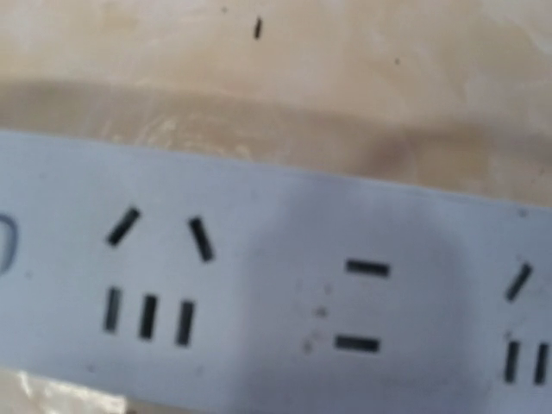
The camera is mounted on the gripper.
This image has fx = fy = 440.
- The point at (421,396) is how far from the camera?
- 69 millimeters.
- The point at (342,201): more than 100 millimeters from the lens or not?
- No.
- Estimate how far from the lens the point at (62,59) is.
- 104 millimeters.
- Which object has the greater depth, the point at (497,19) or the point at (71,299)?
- The point at (497,19).
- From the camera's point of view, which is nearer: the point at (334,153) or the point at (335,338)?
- The point at (335,338).
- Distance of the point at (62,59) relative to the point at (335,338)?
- 94 millimeters.
